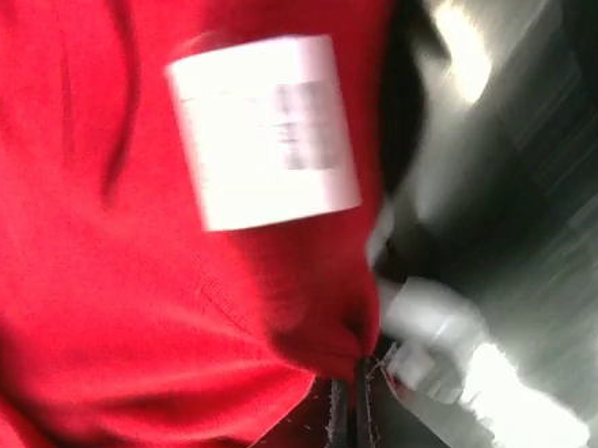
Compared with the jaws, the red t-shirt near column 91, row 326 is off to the left.
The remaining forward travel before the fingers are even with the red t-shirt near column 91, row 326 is 2.7 centimetres.
